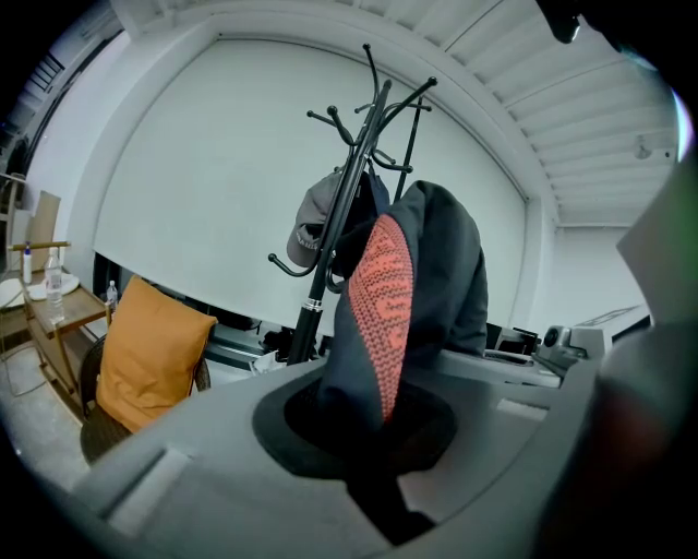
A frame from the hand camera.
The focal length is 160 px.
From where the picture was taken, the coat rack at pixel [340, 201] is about 34.4 cm away.
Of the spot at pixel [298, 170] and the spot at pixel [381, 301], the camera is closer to the spot at pixel [381, 301].
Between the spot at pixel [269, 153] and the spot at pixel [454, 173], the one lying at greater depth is the spot at pixel [454, 173].
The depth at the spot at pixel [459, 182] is 91.9 cm.
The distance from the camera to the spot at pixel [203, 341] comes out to 41.5 cm.
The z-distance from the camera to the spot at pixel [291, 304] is 70.8 cm.
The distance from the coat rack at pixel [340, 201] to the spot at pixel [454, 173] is 107.6 cm.
